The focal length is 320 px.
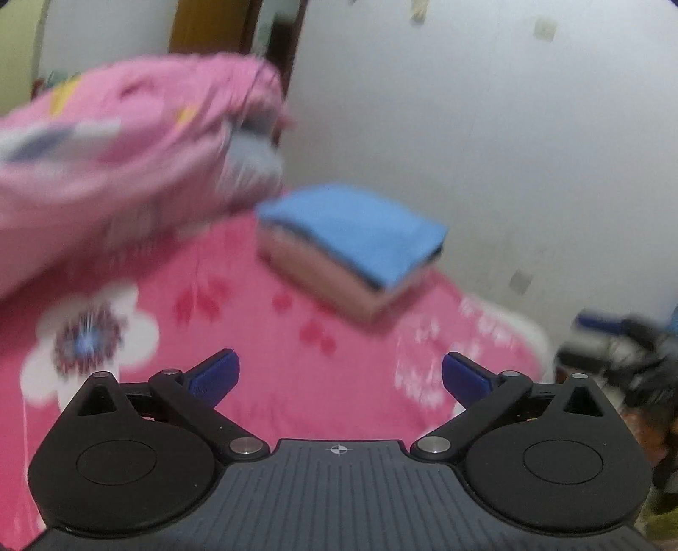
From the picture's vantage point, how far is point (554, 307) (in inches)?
45.05

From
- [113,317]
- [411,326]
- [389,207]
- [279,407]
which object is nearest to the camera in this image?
[279,407]

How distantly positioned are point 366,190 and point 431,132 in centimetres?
49.6

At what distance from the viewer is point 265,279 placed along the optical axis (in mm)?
559

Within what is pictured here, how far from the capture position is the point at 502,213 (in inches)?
46.87

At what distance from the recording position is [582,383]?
0.250 feet

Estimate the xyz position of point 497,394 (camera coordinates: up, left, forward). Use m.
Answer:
(-0.033, -0.046, 0.082)

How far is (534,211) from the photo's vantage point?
3.573 feet

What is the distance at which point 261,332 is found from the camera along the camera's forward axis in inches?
17.69

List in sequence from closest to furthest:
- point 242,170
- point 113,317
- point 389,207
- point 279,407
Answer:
point 279,407, point 113,317, point 389,207, point 242,170

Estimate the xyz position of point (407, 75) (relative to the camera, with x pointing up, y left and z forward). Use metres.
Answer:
(0.957, -0.305, 1.242)

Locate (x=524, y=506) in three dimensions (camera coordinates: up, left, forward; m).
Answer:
(-0.040, -0.032, 0.039)

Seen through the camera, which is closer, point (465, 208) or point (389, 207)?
point (389, 207)

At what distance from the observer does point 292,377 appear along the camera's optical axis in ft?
1.283

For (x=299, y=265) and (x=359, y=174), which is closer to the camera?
(x=299, y=265)

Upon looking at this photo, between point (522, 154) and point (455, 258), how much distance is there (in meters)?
0.577

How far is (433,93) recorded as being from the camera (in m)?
1.197

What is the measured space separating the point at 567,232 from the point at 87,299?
1.455 m

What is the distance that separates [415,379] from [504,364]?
0.174m

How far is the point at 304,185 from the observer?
199.3cm

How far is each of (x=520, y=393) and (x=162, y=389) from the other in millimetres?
107

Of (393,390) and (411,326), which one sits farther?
(411,326)

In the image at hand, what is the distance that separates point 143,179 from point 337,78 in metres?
1.513
